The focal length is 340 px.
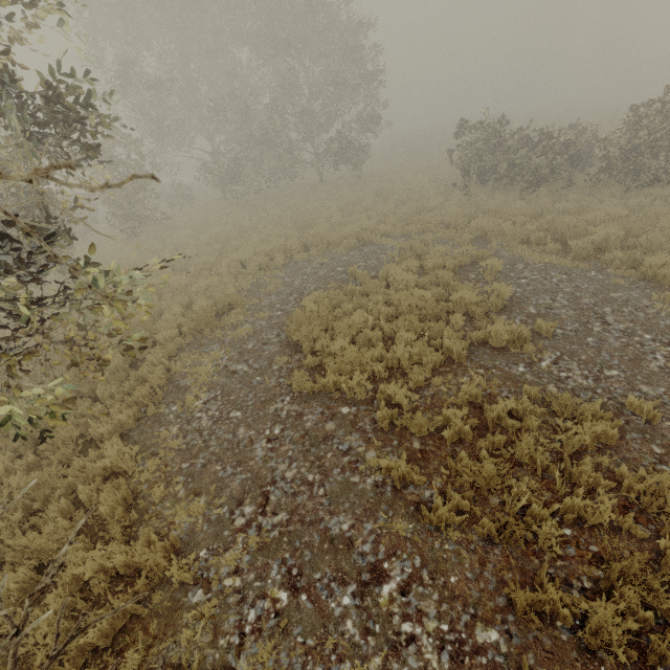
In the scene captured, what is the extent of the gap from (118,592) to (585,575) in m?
5.54

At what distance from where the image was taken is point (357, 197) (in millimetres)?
21000

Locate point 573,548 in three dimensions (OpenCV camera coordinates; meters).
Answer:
(2.78, 2.49, 3.91)

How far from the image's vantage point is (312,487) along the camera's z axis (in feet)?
16.6

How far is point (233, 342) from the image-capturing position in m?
8.94

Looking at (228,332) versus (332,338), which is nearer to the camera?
(332,338)

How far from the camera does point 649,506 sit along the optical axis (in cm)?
408

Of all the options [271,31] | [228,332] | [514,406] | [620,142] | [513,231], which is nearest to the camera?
[514,406]

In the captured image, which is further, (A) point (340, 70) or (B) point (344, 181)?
(B) point (344, 181)

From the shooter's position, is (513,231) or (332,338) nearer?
(332,338)

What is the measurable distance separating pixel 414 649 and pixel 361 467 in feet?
7.03

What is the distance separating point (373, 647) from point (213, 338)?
762 centimetres

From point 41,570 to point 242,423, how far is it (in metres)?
3.27

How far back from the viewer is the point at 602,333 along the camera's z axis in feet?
23.1

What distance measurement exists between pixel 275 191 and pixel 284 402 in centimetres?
2377

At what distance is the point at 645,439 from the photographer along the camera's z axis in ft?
16.1

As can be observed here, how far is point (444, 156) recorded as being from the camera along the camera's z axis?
2952cm

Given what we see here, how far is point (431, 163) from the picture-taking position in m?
26.8

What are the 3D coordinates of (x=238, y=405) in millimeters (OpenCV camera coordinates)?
(-1974, 1440, 6828)

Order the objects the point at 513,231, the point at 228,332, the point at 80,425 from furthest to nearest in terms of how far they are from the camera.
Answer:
1. the point at 513,231
2. the point at 228,332
3. the point at 80,425

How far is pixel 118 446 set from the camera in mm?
5680

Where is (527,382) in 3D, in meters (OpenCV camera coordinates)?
(3.55, 0.88, 6.19)

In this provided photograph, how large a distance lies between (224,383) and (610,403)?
24.0 ft
